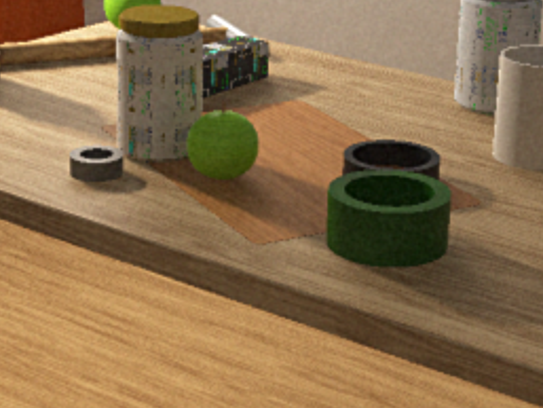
**Question:** Identify the one closer to the camera: pixel x=241, y=43 or pixel x=508, y=106.
**Answer:** pixel x=508, y=106

**Question:** i need the depth for the mug seen at x=537, y=106
Use feet. A rough figure will do.
**Answer:** approximately 5 ft

**Question:** How far does the camera sit from the jar seen at x=493, y=28 (feet)? A rough figure will do.
**Answer:** approximately 5 ft

**Question:** Give an estimate of the distance between pixel x=222, y=151 and pixel x=508, y=106. Use feet. A rough figure will do.
**Answer:** approximately 1 ft

**Question:** In this picture, how far from the camera is pixel x=510, y=146 (feet)? A rough figure will do.
**Answer:** approximately 5 ft

